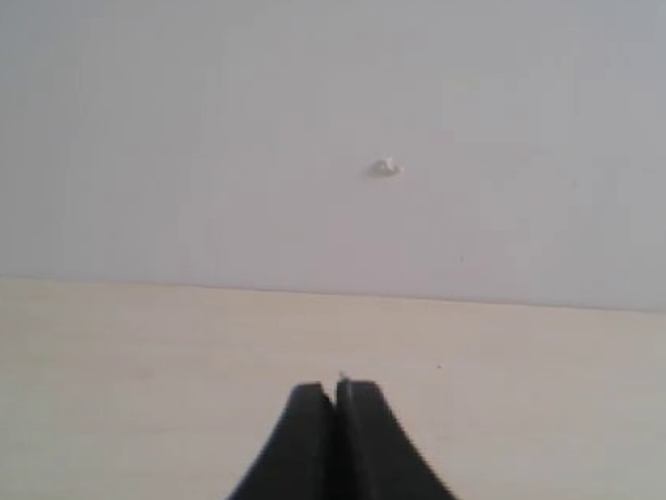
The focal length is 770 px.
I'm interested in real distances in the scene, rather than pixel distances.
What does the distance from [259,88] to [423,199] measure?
154 millimetres

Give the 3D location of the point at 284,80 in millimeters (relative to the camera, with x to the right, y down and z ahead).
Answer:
(-35, -121, 548)

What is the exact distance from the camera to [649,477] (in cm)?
46.0

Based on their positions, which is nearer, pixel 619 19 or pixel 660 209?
pixel 619 19

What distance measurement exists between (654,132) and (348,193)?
0.234 metres

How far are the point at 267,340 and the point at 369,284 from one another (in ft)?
0.375

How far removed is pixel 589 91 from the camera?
0.566 meters

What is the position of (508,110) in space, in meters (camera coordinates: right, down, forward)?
(0.130, -0.103, 0.570)

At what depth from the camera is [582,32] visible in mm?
545

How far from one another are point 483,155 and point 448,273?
10.4 cm

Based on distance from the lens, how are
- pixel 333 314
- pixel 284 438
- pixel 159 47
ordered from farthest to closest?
1. pixel 333 314
2. pixel 159 47
3. pixel 284 438

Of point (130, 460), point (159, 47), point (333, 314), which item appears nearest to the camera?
point (130, 460)

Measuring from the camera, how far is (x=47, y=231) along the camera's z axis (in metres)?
0.590

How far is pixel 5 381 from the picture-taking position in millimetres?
477

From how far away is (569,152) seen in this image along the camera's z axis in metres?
0.588

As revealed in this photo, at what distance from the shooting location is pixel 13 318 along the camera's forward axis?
1.798ft

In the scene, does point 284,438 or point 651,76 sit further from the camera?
point 651,76

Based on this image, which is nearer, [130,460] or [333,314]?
[130,460]

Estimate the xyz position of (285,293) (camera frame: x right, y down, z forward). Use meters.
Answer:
(-0.038, 0.036, 0.628)

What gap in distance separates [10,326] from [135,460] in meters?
0.174

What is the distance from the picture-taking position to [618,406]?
52.7 centimetres

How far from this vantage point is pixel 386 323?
1.971 feet

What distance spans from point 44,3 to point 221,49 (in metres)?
0.119
